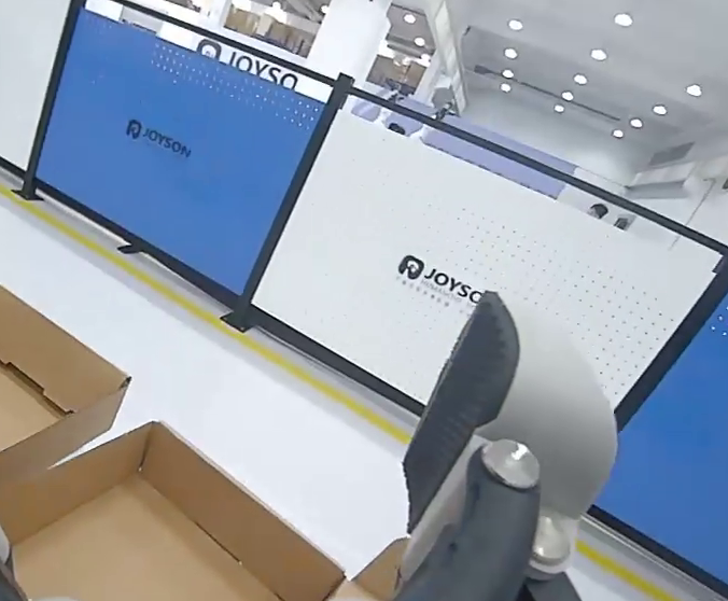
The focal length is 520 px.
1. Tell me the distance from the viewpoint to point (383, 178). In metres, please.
1.72
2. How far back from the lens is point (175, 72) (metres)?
1.82
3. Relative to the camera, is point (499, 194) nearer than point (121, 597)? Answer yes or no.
no
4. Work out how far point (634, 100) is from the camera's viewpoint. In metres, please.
6.94
